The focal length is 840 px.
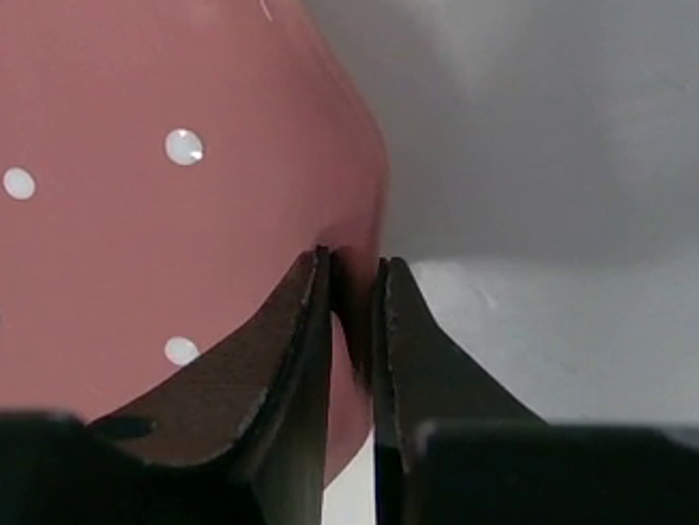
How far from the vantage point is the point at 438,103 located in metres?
0.14

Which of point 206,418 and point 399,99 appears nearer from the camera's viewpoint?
point 206,418

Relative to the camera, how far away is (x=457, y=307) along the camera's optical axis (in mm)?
164

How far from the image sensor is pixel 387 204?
0.16 metres

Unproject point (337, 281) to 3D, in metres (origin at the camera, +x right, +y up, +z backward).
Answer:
(-0.002, -0.003, -0.129)

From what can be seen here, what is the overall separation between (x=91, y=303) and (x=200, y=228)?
0.03m

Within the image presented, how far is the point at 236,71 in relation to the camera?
146mm

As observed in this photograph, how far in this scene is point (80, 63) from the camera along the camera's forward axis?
0.15 metres

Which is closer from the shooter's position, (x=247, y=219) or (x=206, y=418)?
(x=206, y=418)

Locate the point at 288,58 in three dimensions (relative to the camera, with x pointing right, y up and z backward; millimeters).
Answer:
(-11, 35, -143)

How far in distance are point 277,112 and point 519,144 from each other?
0.142 feet

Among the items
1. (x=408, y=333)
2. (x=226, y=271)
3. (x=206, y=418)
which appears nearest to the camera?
(x=206, y=418)

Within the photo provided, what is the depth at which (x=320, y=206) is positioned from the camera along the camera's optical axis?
6.12 inches

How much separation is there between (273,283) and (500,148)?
52 millimetres

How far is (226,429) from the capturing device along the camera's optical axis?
0.08 meters

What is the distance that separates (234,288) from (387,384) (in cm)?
8.2

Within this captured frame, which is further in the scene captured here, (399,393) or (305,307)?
(305,307)

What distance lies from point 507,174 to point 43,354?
10.8 cm

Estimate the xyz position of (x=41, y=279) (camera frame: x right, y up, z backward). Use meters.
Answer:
(-0.064, -0.003, -0.178)

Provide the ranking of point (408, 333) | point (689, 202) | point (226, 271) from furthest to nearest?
point (226, 271)
point (689, 202)
point (408, 333)

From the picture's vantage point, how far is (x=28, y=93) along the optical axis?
0.16 m

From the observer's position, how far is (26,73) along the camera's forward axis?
15.5 centimetres

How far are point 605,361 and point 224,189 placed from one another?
8.0 cm
